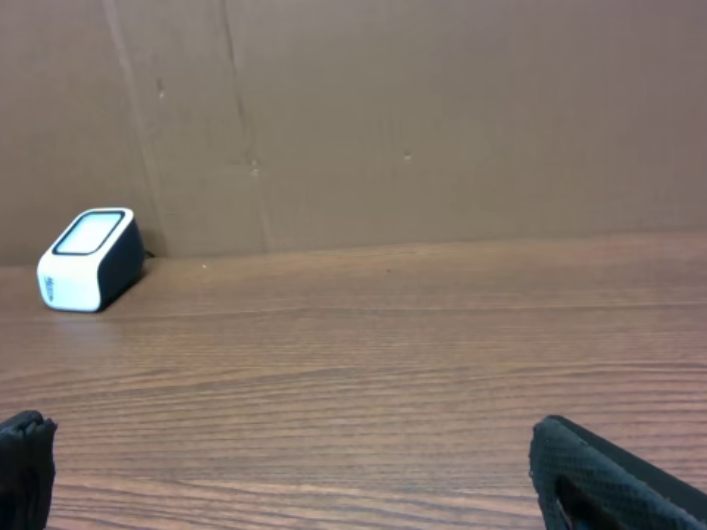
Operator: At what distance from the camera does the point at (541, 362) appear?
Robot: approximately 39.9 cm
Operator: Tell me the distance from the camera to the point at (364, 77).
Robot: approximately 55.1 cm
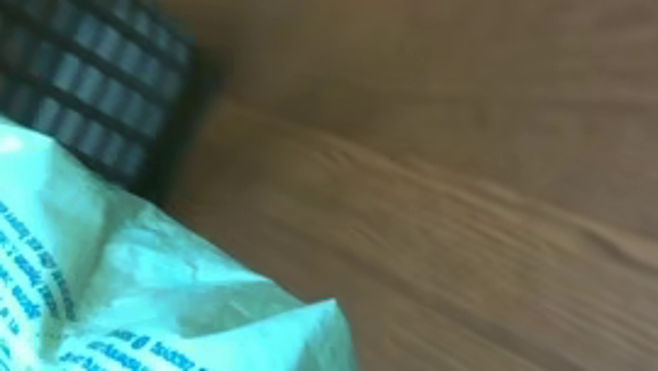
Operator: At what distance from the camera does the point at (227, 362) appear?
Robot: approximately 8.2 cm
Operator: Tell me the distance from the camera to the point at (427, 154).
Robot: approximately 52.7 cm
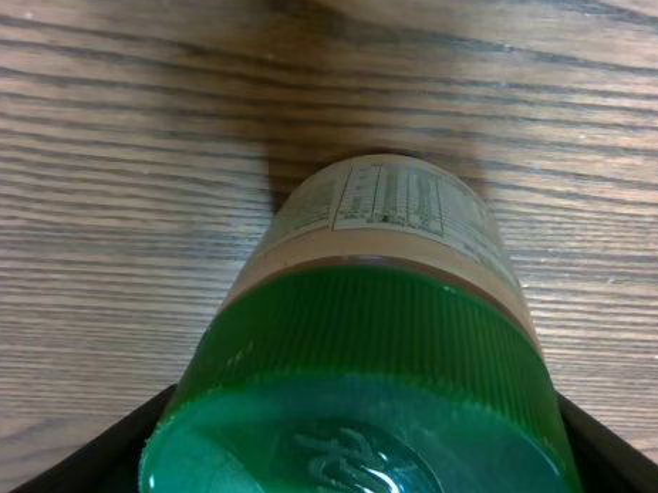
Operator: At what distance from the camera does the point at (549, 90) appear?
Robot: approximately 11.4 cm
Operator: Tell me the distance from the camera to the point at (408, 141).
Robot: approximately 12.4 cm
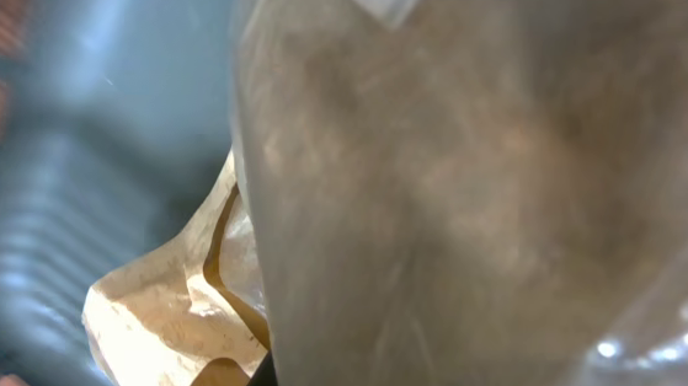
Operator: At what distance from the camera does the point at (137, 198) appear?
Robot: approximately 17.8 cm
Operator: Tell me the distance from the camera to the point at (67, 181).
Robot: approximately 17.8 cm
